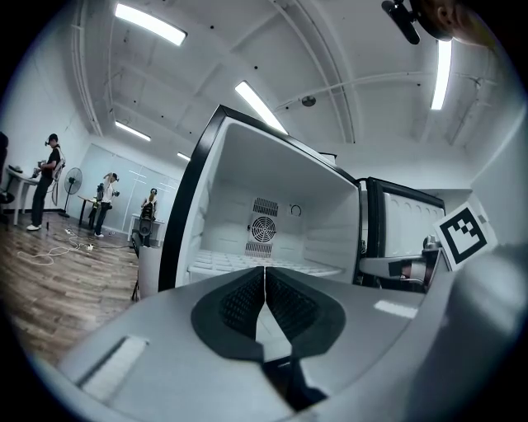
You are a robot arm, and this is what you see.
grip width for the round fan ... 3.1 inches.
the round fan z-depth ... 15.6 inches.
